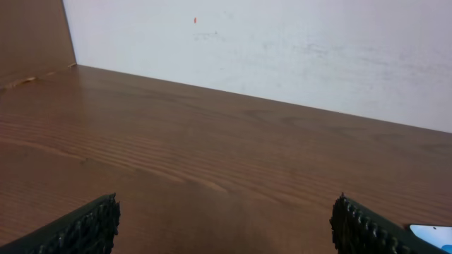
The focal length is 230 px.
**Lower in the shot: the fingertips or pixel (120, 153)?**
the fingertips

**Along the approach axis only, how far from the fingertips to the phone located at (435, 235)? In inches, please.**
about 5.1 in

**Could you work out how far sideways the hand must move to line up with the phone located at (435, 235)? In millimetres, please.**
263 mm right

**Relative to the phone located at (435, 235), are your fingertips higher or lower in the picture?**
higher

